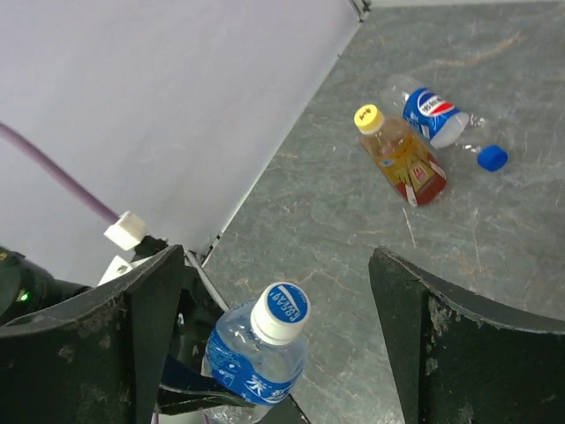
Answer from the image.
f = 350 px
How wide must the gripper open to fit around the yellow cap? [cm] Answer: Approximately 2.9 centimetres
For this photo, is the yellow cap or the Pepsi bottle at pixel column 434, row 118 closer to the camera? Answer: The yellow cap
Using depth, how far is the Pepsi bottle at pixel column 434, row 118 from the yellow cap at pixel column 369, row 118? [cm] Answer: Approximately 15.2 centimetres
